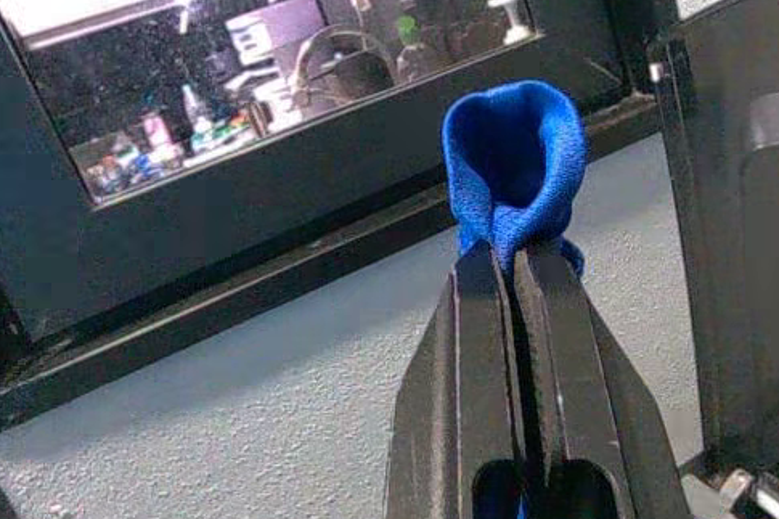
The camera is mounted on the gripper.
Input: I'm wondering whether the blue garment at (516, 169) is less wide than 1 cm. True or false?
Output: False.
